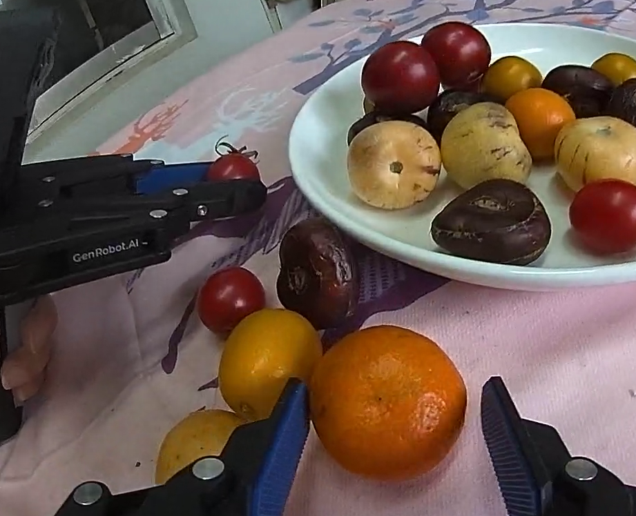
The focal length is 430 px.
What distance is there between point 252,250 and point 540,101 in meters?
0.16

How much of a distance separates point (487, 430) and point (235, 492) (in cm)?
7.1

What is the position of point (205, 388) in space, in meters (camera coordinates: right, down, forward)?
(-0.049, 0.054, 0.171)

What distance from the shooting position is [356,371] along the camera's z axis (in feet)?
0.36

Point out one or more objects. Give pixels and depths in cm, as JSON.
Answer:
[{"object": "mandarin", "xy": [388, 404], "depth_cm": 10.3}]

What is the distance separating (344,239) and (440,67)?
0.12 m

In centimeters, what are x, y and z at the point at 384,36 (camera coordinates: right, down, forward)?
(6.3, -24.2, 41.5)

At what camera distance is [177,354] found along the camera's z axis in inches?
7.51

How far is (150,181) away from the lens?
0.21 meters

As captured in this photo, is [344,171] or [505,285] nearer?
[505,285]

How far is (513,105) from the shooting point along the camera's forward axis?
0.583 feet

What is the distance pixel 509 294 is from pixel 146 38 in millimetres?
1456

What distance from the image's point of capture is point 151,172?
216 mm

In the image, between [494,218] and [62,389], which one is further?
[62,389]

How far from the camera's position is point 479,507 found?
103 mm

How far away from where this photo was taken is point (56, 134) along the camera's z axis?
104.3cm

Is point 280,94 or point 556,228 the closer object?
point 556,228

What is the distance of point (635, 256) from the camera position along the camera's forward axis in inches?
5.08
